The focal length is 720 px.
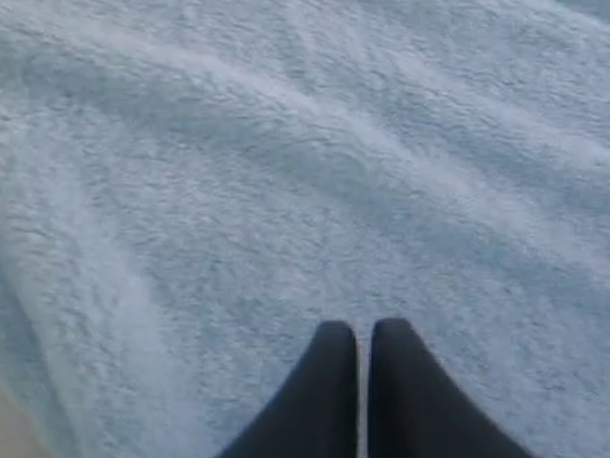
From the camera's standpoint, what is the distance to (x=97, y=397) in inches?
8.62

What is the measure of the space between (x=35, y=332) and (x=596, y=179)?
205 mm

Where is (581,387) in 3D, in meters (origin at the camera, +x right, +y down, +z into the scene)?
(0.102, 0.058, 0.261)

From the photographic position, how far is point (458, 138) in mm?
265

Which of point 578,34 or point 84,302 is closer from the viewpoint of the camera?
point 84,302

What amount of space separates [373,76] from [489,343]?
0.345ft

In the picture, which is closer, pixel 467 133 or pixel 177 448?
pixel 177 448

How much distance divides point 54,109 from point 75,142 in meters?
0.013

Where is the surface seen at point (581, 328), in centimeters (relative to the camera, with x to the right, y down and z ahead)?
(10.3, 3.7, 26.4)

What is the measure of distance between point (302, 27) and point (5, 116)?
4.00 inches

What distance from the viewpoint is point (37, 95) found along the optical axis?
234 millimetres

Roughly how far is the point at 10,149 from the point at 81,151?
20 mm

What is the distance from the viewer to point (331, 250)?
245 millimetres

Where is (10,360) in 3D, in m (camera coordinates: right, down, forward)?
(-0.085, 0.038, 0.220)

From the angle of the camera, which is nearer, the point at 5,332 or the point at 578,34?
the point at 5,332

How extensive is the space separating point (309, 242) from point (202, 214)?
0.036m

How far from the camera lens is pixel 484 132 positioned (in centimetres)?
26.7

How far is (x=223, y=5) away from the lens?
0.252 m

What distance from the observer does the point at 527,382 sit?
0.256 m

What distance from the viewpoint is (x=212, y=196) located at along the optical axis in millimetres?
237

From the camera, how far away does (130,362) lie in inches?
8.70
